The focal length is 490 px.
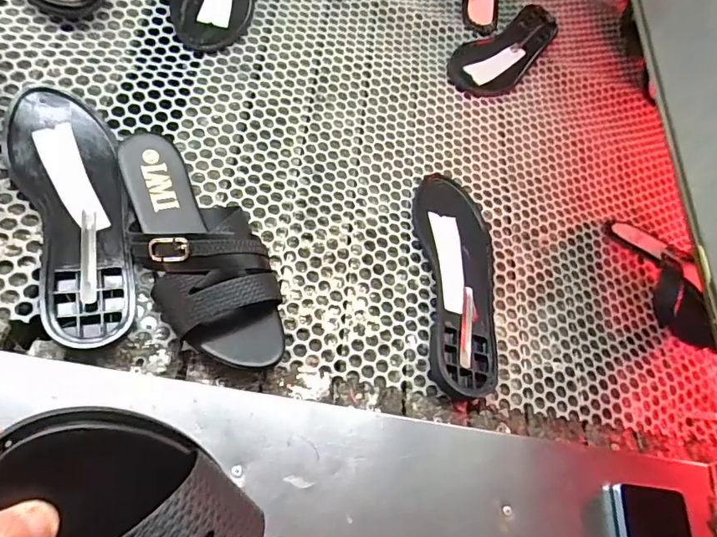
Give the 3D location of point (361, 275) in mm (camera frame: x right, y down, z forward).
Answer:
(3, 7, 487)

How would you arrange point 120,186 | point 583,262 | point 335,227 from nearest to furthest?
point 120,186
point 335,227
point 583,262

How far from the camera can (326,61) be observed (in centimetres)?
58.7

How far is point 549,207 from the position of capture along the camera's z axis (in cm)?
60.8

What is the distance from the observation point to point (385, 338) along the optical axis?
464 millimetres

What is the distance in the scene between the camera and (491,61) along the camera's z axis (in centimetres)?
67.5

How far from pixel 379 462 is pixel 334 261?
0.191 metres

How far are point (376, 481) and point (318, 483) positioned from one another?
0.048 metres

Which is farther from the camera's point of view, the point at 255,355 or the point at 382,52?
the point at 382,52

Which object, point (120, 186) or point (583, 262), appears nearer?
point (120, 186)

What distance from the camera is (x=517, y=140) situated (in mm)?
646

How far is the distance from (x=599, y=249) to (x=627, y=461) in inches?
9.75

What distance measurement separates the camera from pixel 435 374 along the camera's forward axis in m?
0.453

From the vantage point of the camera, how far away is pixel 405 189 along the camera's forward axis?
0.552m

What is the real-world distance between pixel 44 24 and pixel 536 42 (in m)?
0.621

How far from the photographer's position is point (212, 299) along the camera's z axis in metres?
0.375

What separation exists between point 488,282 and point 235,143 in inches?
11.84

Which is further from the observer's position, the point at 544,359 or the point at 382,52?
the point at 382,52

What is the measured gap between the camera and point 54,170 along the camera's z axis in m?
0.422

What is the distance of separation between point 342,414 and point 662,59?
45.7 centimetres

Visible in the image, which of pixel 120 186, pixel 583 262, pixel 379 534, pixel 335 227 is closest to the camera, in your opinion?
pixel 379 534

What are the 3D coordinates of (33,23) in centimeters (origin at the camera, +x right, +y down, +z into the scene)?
(-32.5, -24.4, 48.1)

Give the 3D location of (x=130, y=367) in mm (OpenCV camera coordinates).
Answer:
(-179, 78, 380)
